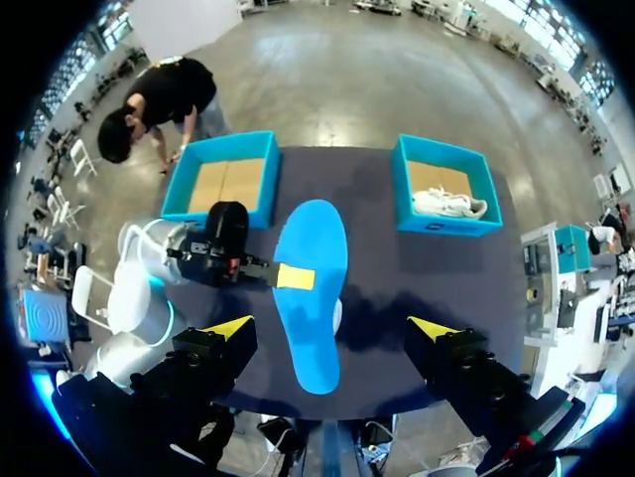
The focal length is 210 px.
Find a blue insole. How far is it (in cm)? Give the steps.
Location: (312, 242)
Opposite edges: (273, 294), (337, 298)
Size in pixels = √((337 - 273)² + (298 - 294)²) = 64 px
True size ≈ 7.4 cm
Distance from the camera = focal length × true size / size in pixels = 210 × 7.4 / 64 = 24.3 cm
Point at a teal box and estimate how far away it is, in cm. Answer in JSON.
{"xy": [245, 144], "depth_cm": 63.5}
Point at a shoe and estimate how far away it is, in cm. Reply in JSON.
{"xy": [433, 201], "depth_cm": 60.9}
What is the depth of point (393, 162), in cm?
70.3
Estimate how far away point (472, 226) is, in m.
0.567
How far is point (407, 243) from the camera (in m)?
0.657
